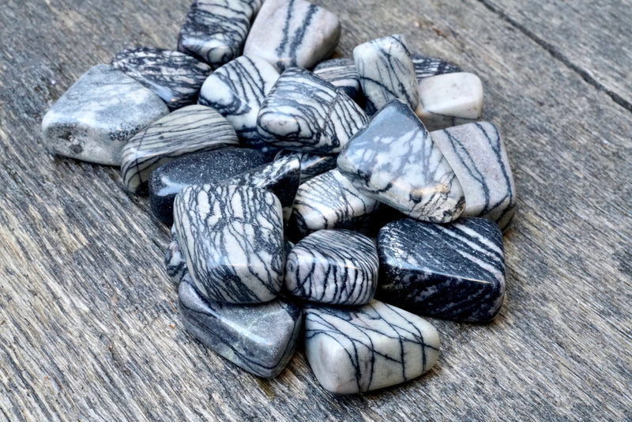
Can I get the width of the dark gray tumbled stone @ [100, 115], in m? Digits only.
0.02
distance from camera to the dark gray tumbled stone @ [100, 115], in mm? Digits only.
233
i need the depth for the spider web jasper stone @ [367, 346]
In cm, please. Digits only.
20
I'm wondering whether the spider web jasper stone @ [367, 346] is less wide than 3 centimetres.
Yes
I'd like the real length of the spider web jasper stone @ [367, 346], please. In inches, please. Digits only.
1
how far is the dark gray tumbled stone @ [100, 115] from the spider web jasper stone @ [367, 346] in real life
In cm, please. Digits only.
8
